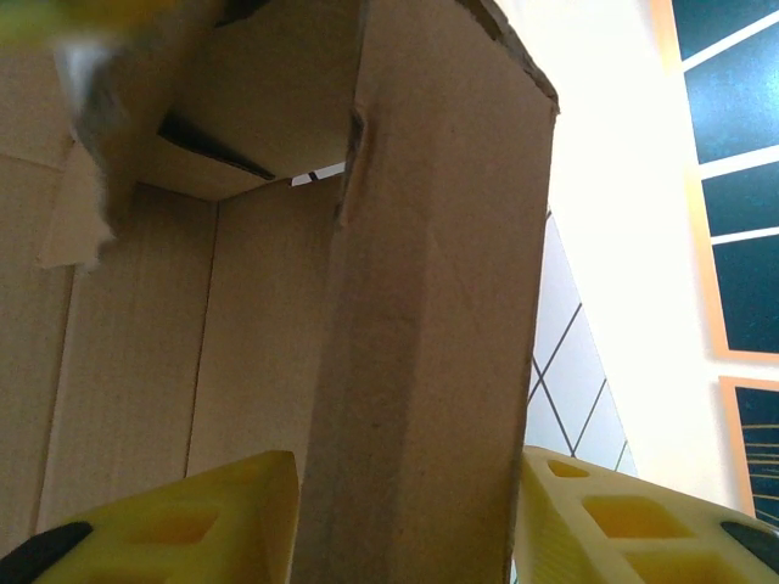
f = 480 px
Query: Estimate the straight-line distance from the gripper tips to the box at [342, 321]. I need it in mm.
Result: 47
